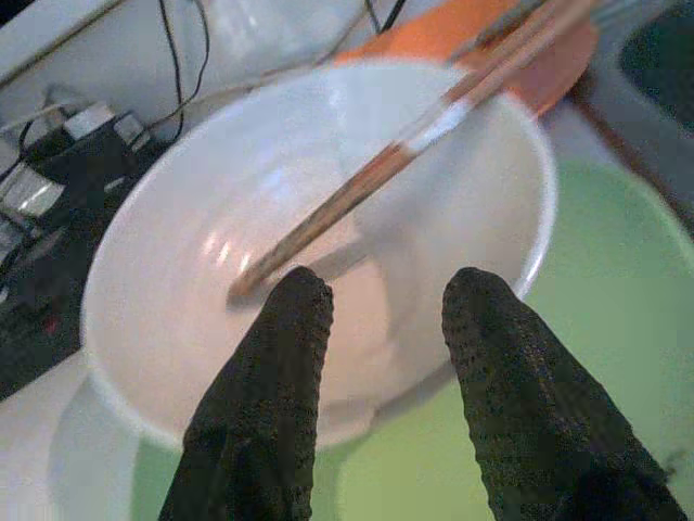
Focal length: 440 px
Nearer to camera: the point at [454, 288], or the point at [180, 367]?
The point at [454, 288], it seems.
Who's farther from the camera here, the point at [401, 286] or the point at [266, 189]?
The point at [266, 189] lies farther out.
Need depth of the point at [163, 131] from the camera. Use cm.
Estimated at 52.2 centimetres.
